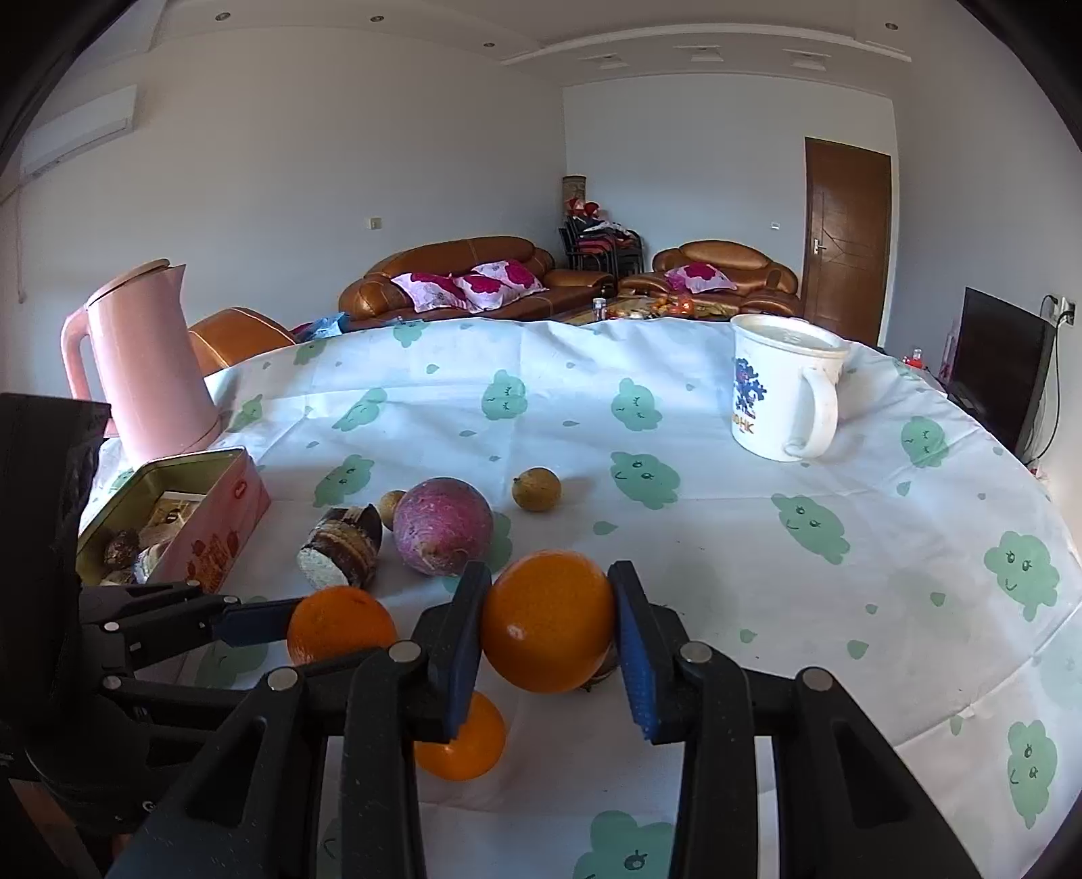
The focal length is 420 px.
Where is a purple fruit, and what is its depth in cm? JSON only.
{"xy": [441, 520], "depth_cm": 18.6}
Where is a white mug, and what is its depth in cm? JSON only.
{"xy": [786, 361], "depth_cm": 24.3}
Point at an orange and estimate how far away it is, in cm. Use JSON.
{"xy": [550, 608], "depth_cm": 9.6}
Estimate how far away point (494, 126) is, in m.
2.851
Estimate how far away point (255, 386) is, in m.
0.416
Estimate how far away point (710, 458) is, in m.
0.293
